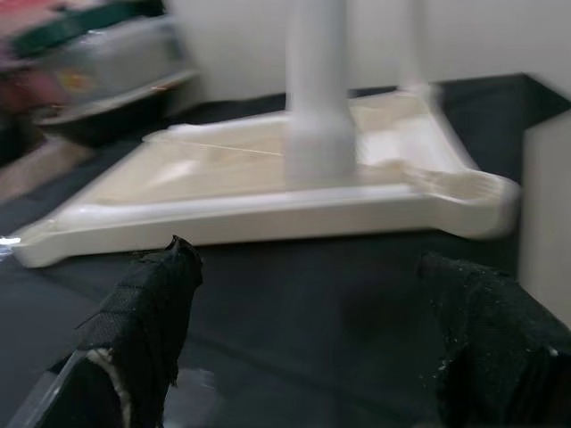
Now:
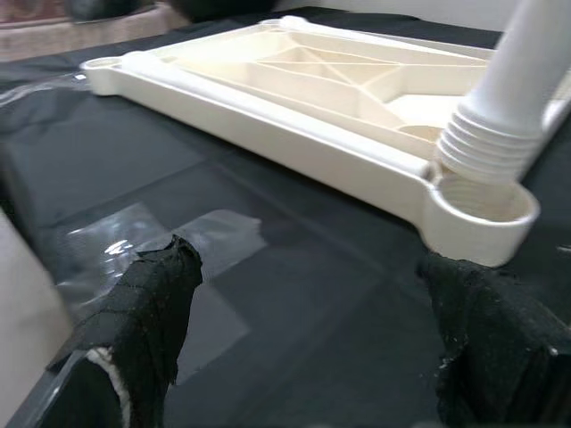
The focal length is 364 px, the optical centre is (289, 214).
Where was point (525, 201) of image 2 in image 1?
hidden
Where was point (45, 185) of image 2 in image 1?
out of view
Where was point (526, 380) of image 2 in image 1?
on the gripper
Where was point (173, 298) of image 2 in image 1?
on the gripper
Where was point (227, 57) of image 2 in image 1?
[130, 187]
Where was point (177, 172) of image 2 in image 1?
hidden
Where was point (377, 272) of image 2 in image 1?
[325, 396]
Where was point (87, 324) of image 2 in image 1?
on the gripper
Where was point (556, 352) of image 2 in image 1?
on the gripper
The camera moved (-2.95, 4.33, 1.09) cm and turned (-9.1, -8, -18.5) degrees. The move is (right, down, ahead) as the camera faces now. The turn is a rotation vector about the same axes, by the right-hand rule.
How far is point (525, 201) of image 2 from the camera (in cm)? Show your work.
Same point in image 1: hidden, so can't triangulate
Estimated depth ≈ 20.0 cm
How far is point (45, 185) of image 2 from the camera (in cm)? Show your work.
Same point in image 1: out of view, so can't triangulate
Estimated depth ≈ 29.5 cm
